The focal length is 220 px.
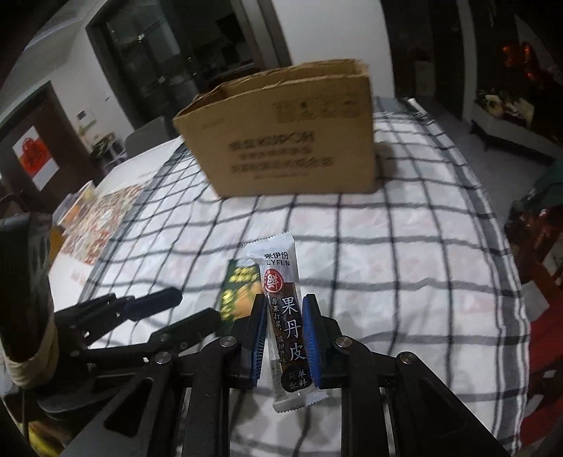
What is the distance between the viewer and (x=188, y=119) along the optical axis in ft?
0.693

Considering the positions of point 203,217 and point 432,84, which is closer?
point 203,217

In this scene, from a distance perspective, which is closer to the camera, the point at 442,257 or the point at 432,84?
the point at 442,257

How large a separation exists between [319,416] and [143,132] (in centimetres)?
114.1

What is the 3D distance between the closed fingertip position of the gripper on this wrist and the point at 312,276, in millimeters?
85

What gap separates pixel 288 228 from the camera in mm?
257

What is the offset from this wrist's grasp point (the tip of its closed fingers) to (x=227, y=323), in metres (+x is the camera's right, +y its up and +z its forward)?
(-0.056, -0.042, 0.064)

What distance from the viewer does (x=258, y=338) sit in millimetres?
85

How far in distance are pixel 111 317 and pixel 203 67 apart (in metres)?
4.157

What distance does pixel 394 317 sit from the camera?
6.33 inches

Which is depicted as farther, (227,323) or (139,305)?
(227,323)

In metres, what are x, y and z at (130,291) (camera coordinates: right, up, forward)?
(-0.236, -0.076, 0.265)

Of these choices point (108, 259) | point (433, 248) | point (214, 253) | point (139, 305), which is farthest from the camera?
point (108, 259)

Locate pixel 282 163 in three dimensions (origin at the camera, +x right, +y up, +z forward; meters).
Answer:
(-0.003, 0.094, 0.247)

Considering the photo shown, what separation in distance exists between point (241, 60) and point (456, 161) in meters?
3.899

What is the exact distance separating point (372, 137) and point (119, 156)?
2.365 m

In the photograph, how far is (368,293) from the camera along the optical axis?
183 millimetres

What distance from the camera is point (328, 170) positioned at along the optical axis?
241mm

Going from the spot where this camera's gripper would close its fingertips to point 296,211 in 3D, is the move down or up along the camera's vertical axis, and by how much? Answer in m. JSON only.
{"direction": "up", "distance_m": 0.076}

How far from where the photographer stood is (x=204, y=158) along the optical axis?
26.3cm

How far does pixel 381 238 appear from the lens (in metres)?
0.214

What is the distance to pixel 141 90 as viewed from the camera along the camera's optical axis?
125.6 centimetres

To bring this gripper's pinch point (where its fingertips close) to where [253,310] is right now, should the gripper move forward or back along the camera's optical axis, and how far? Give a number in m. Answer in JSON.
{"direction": "back", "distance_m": 0.024}

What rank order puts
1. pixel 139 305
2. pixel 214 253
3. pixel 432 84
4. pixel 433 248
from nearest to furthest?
1. pixel 139 305
2. pixel 433 248
3. pixel 214 253
4. pixel 432 84

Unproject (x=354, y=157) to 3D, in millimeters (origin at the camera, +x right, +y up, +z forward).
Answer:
(76, 92, 216)

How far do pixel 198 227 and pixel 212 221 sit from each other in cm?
2.3

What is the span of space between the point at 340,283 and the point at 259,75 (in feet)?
1.066
